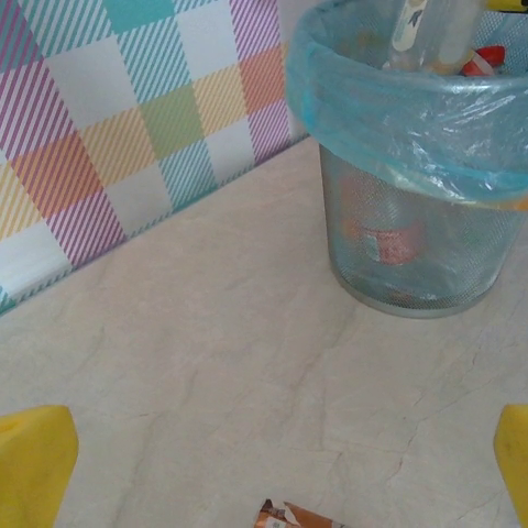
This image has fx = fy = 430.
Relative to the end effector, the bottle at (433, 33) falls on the right.
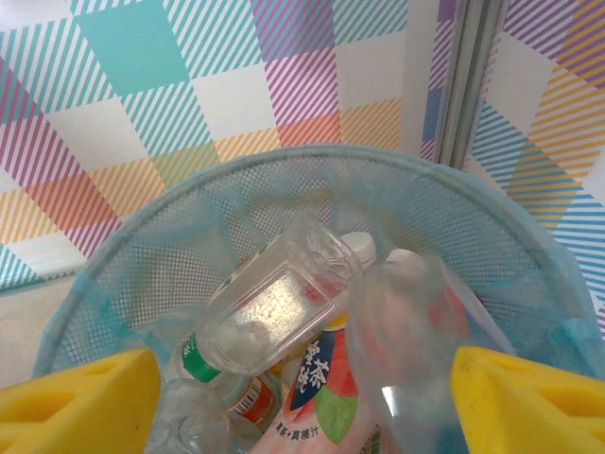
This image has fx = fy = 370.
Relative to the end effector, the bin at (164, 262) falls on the left.
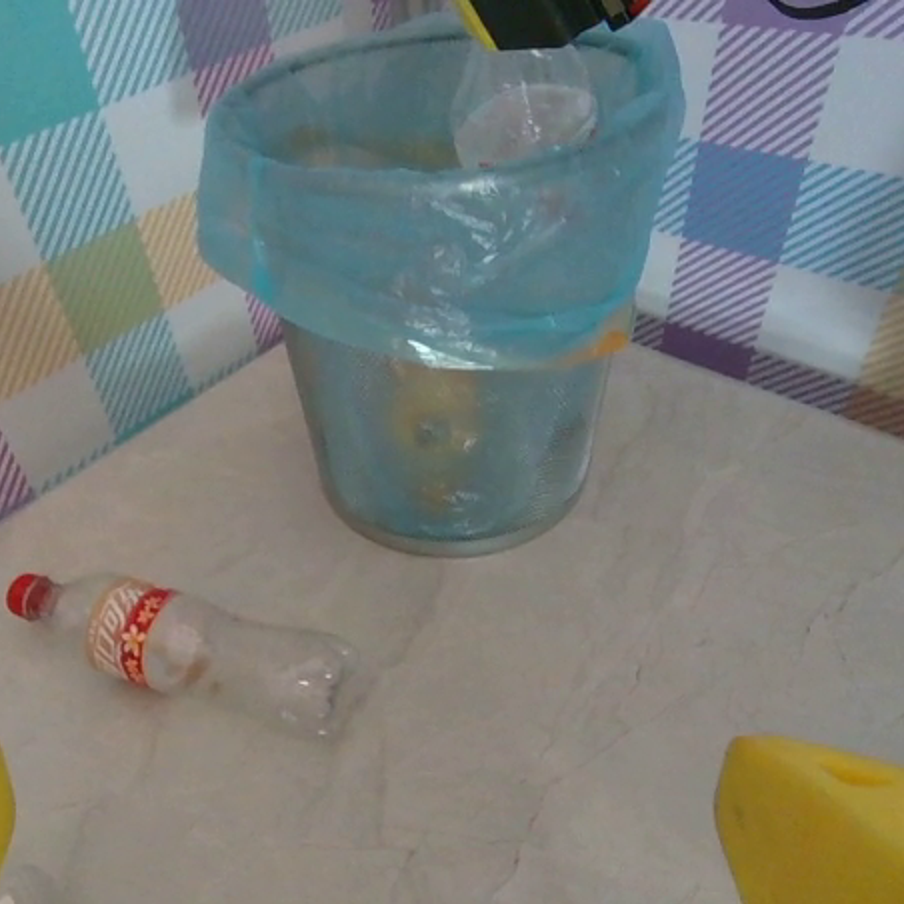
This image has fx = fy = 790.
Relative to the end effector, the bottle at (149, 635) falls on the left.
